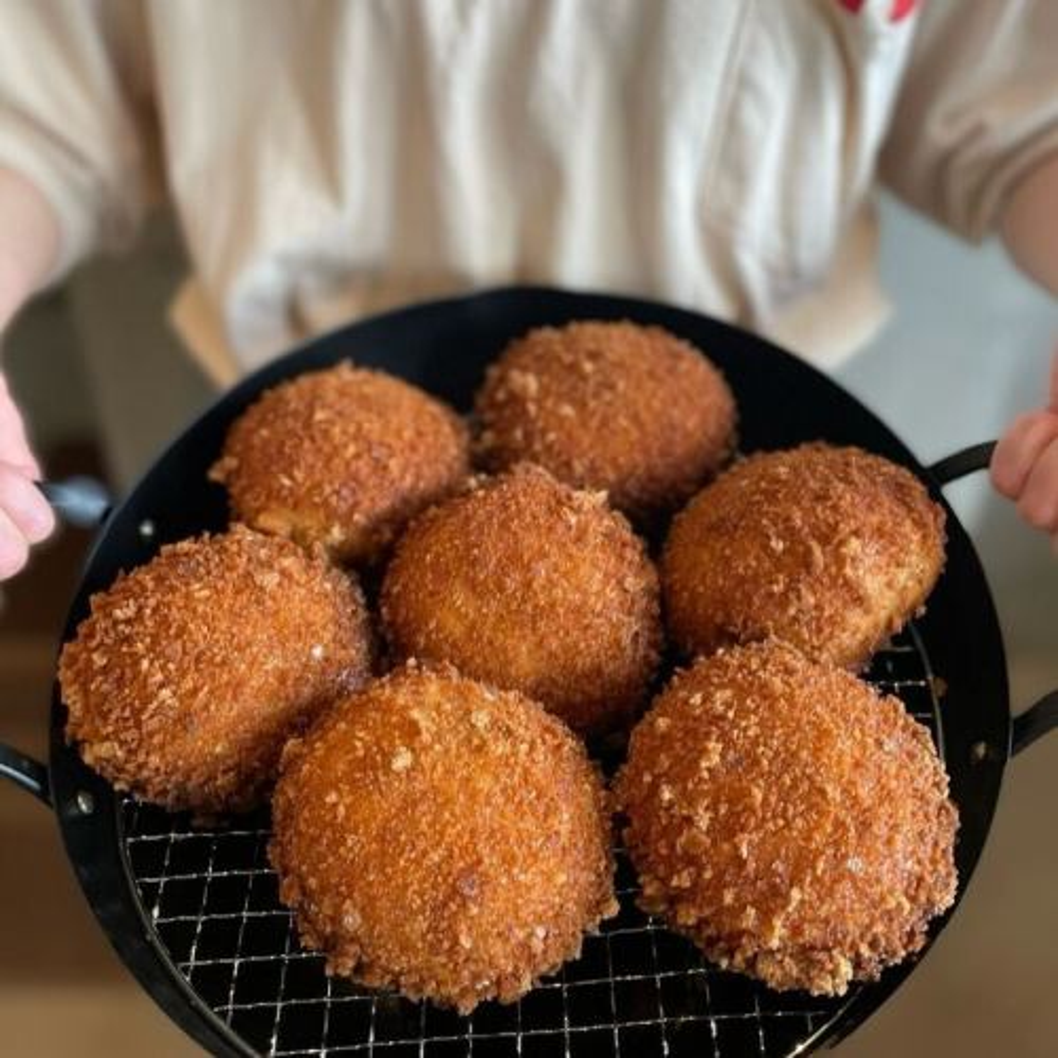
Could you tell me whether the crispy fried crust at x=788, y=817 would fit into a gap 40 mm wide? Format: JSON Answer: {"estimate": false}
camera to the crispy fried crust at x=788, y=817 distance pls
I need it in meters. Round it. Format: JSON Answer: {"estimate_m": 0.49}
